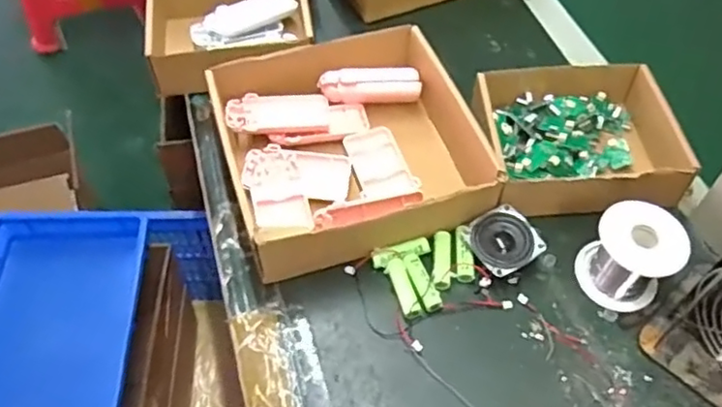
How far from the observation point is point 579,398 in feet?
1.495

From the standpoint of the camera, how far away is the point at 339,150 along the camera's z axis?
1.910 ft

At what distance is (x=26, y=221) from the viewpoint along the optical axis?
0.970 m

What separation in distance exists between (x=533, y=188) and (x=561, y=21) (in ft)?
0.903

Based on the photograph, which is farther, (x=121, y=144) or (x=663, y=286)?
(x=121, y=144)

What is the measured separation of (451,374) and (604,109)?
303 millimetres

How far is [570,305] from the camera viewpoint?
0.497m

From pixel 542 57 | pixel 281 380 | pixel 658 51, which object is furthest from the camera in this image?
pixel 658 51

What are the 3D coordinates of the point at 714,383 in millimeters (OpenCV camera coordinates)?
(257, 131, 454)

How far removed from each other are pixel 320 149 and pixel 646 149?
305 mm

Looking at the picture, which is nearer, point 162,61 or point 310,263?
point 310,263

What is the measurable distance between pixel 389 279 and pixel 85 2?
1291 millimetres

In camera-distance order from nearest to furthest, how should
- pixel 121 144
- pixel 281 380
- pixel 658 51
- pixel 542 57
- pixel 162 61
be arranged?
pixel 281 380 < pixel 162 61 < pixel 542 57 < pixel 658 51 < pixel 121 144

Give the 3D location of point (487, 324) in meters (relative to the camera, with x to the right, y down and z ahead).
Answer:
(0.099, 0.095, 0.491)

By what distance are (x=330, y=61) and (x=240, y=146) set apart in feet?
0.403

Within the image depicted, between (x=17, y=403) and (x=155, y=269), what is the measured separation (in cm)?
26.1

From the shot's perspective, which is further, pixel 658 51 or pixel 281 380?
pixel 658 51

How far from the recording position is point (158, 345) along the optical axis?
3.232 ft

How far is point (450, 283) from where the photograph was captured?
50.1cm

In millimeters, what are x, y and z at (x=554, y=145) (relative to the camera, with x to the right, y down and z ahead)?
(177, -53, 572)

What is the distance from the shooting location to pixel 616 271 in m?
0.488

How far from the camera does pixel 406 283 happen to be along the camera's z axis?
50.0cm

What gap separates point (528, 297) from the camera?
501 millimetres
